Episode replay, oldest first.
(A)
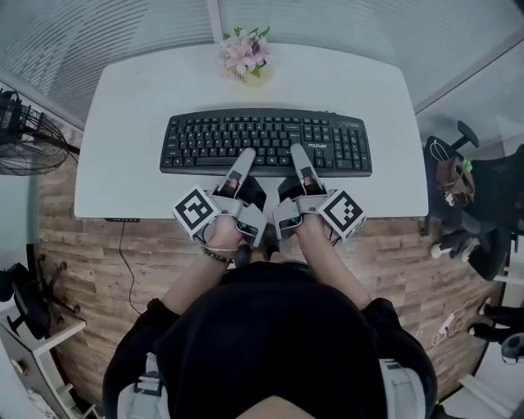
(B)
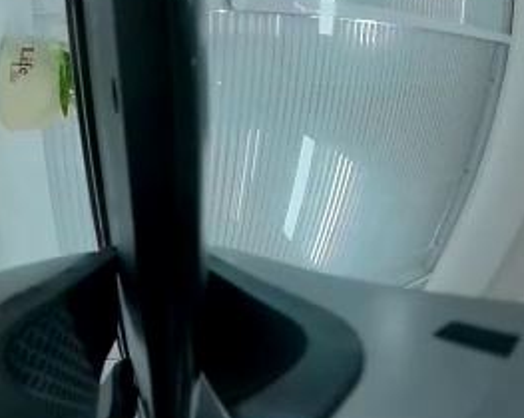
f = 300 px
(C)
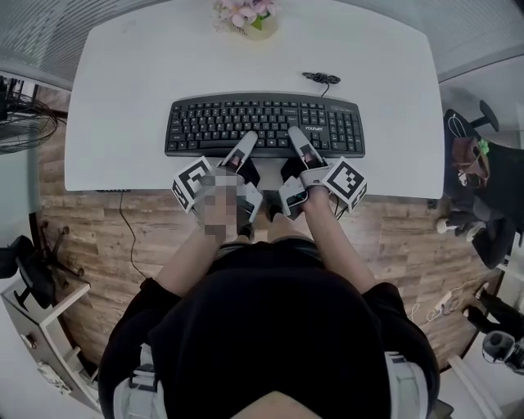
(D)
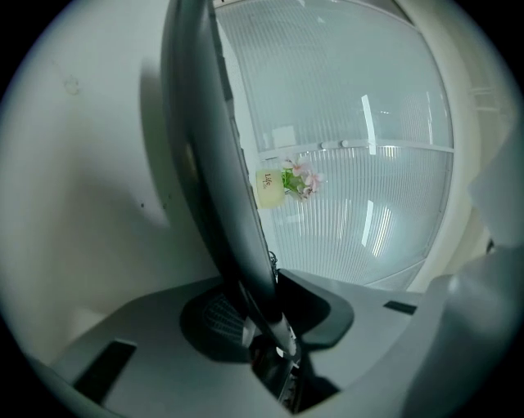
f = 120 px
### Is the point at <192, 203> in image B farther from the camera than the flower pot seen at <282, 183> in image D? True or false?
False.

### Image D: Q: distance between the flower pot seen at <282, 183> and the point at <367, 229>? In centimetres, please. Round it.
65cm.

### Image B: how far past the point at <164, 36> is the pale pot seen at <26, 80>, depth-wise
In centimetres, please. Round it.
19cm.

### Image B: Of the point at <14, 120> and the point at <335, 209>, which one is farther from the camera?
The point at <335, 209>.

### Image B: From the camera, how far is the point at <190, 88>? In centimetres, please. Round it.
6cm.

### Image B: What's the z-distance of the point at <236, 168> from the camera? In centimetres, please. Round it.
71cm.

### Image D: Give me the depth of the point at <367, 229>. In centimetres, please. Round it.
60cm.

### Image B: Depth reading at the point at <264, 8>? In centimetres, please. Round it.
51cm.

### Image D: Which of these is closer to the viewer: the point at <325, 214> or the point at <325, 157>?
The point at <325, 157>.

